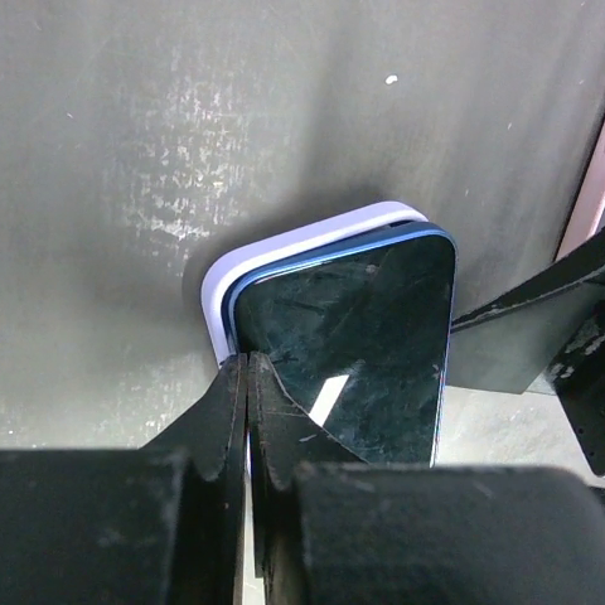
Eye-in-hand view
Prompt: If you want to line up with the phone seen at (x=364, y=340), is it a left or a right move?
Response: Pretty sure it's right.

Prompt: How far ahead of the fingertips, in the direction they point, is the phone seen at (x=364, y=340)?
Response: Close to 0.4in.

